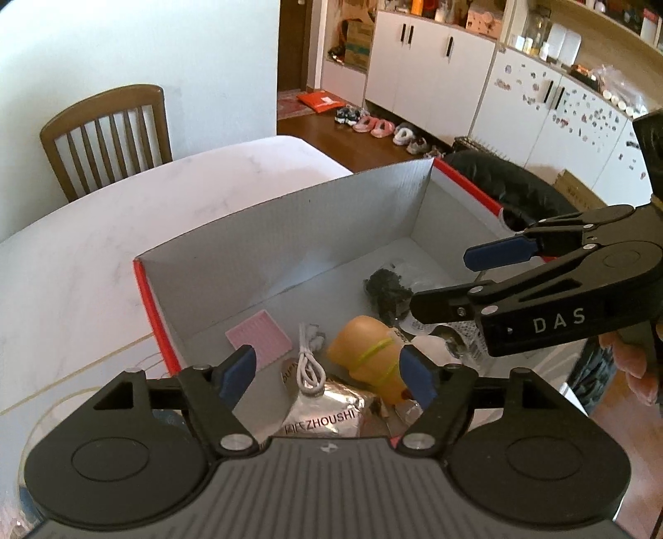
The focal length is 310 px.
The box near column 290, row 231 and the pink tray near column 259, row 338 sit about 9.6cm from each other.
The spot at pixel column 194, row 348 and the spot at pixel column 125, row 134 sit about 96.4cm from each other.
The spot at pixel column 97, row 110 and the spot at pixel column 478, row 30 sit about 205.5cm from each other.
